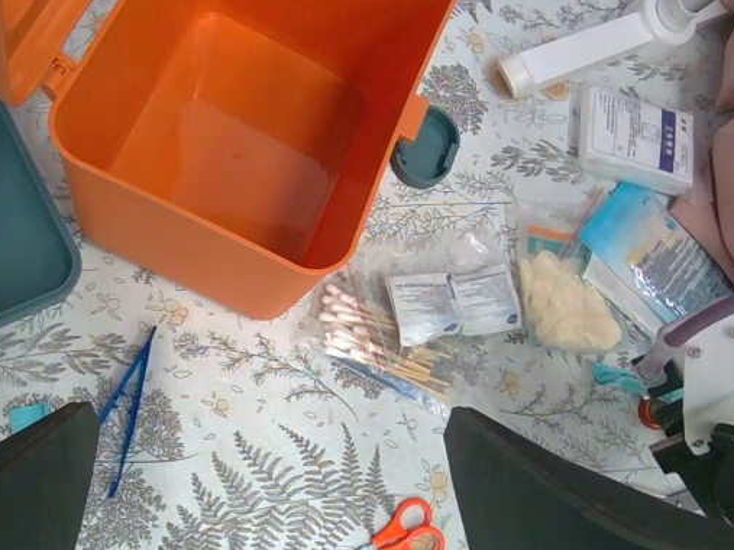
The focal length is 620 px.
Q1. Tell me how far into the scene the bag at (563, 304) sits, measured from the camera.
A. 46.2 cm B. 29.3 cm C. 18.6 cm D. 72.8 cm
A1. A

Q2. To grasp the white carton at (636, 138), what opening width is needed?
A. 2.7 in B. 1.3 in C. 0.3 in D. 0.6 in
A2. A

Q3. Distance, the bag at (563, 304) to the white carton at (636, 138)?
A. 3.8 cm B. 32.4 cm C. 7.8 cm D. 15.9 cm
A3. D

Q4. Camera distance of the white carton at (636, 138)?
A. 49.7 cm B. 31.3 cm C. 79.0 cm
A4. A

